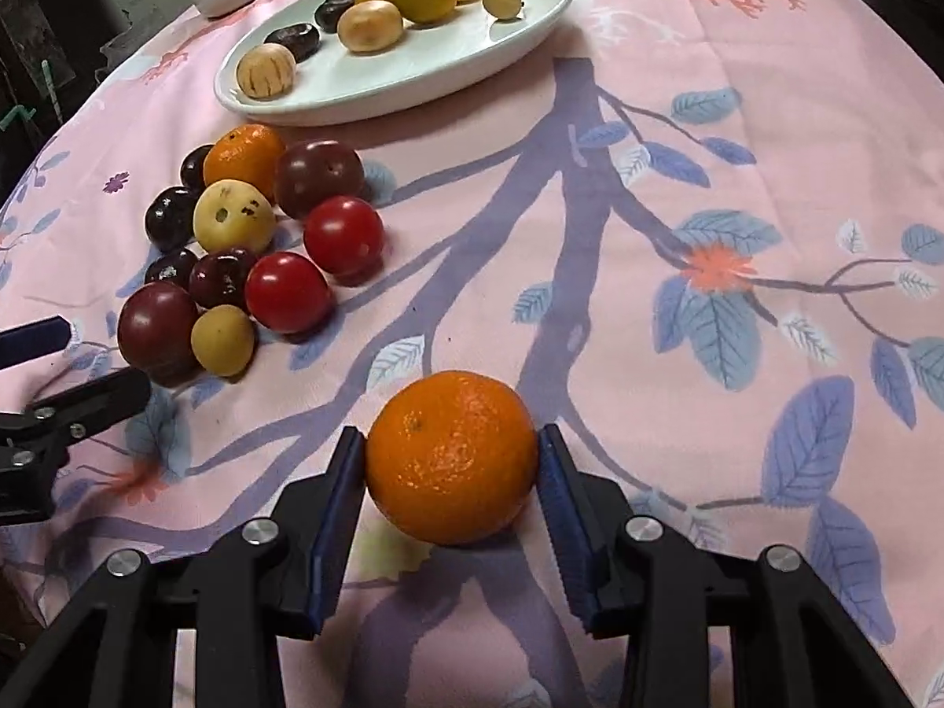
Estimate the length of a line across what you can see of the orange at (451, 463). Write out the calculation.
Real span ≈ 4.3 cm
Edges: (451, 370), (451, 544)
Apparent span = 544 - 370 = 174 px
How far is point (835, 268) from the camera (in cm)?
13.7
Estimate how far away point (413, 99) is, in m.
0.226
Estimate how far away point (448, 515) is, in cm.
10.1
